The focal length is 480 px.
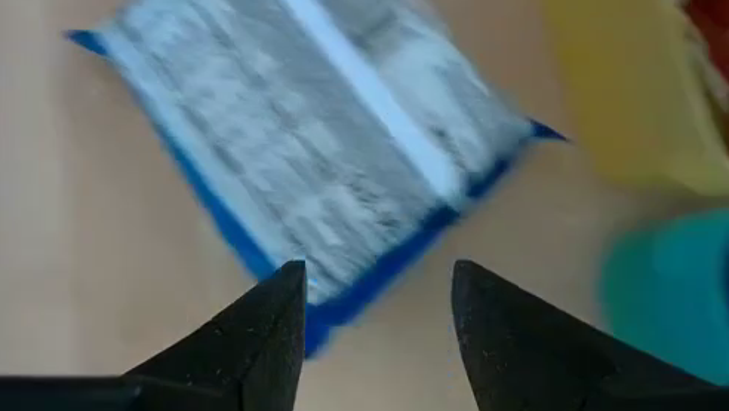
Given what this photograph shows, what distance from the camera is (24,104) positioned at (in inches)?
7.05

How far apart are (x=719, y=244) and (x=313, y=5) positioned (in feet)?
0.44

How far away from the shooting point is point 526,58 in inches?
7.56

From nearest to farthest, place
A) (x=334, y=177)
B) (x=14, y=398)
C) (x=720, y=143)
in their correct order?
1. (x=14, y=398)
2. (x=334, y=177)
3. (x=720, y=143)

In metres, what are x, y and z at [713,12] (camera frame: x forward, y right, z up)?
(0.164, 0.115, 0.064)

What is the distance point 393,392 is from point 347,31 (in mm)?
129

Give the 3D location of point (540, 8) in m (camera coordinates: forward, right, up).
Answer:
(0.193, 0.069, 0.078)

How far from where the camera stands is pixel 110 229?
0.582 ft

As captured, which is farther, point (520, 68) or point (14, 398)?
point (520, 68)

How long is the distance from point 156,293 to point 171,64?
84 millimetres

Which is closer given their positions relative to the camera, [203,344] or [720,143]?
[203,344]

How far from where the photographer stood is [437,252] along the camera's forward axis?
0.18 m

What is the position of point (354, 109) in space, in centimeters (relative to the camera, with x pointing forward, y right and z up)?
(14.9, -0.3, 3.0)

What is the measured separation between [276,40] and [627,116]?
125 millimetres

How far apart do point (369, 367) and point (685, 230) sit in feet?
0.36

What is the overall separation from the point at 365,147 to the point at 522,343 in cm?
8.5

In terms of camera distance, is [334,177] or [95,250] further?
[95,250]

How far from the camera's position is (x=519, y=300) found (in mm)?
85

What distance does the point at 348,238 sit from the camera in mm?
144

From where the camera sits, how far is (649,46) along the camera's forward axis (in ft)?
0.57

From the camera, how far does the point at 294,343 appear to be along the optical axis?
0.285 feet

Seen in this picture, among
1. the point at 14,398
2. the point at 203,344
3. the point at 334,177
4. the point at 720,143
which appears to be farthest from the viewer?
the point at 720,143

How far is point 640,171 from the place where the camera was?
0.17m
